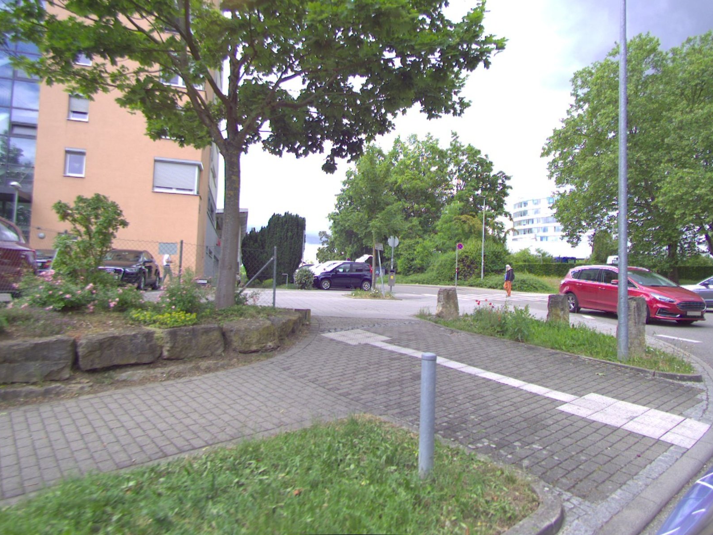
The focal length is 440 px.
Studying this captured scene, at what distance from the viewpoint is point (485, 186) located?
1872 inches

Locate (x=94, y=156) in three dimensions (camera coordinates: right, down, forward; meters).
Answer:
(-13.10, -5.33, 22.01)

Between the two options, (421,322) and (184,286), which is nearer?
(184,286)

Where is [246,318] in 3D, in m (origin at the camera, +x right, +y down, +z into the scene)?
(-1.65, 0.73, 6.68)

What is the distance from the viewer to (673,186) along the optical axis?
1041 inches

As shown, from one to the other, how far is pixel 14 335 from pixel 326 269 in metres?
19.1

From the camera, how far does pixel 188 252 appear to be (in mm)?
7798

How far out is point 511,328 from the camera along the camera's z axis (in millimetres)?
8277

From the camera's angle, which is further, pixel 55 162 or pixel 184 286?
pixel 55 162

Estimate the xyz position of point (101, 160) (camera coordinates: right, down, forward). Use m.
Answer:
(-12.79, -5.15, 22.10)

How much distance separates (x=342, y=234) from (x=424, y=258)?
1507 centimetres

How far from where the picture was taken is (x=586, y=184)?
1564 inches

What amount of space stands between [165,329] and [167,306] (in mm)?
913

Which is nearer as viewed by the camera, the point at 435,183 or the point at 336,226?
the point at 435,183

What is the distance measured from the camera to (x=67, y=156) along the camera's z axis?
2185cm

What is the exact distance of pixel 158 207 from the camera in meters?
22.7

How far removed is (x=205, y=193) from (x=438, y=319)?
22084mm

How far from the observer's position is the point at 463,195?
41.3 metres

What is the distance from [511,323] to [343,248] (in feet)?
182

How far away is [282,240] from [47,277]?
1901cm

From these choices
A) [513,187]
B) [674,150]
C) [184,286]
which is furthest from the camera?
[513,187]

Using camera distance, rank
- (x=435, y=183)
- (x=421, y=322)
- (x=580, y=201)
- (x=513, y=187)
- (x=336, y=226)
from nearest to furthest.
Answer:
(x=421, y=322), (x=580, y=201), (x=513, y=187), (x=435, y=183), (x=336, y=226)

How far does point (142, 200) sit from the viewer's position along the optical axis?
2252 centimetres
